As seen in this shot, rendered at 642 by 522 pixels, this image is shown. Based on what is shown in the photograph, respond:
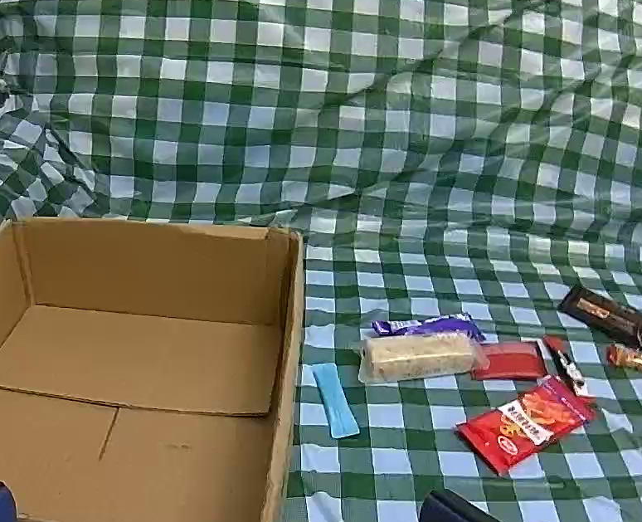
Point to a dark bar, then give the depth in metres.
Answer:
(603, 314), 0.669 metres

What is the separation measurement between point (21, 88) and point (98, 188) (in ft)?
0.582

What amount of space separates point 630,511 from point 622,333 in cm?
25.6

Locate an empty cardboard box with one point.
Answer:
[284, 371]

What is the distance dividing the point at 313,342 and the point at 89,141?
16.29 inches

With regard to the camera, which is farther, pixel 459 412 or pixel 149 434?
pixel 459 412

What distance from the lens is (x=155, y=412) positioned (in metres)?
0.475

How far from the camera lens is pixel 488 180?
2.663ft

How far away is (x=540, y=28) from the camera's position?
774 millimetres

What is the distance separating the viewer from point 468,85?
2.573 feet

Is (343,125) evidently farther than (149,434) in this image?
Yes

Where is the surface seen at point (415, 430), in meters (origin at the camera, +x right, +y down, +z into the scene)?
(0.084, 0.144, 0.522)

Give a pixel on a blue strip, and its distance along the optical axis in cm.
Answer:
[335, 400], 55.0 cm

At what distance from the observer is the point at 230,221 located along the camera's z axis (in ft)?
2.561

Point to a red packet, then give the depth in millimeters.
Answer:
(528, 422), 529 millimeters

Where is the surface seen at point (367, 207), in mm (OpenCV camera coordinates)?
(62, -69, 809)

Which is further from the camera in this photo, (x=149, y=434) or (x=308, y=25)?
(x=308, y=25)

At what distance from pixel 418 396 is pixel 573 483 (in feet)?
0.546

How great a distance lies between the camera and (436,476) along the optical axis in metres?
0.472

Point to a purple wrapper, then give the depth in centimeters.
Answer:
(425, 327), 62.9 centimeters

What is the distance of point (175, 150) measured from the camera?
2.592 ft

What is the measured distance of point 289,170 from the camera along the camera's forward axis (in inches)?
31.32
